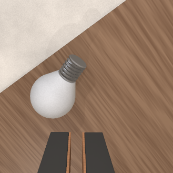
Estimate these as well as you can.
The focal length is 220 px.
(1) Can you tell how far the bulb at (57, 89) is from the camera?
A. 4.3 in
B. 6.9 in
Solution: B
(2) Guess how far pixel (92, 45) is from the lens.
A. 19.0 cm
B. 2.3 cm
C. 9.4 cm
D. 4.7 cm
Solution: A
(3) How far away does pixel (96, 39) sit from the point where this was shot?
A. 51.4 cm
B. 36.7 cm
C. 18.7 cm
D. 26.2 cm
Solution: C
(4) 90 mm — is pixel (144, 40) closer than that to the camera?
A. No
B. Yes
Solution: A
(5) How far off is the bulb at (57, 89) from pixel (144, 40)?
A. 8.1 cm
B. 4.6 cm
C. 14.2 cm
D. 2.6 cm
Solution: A
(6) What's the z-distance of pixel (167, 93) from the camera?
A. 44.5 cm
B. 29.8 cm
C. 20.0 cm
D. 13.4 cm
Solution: C
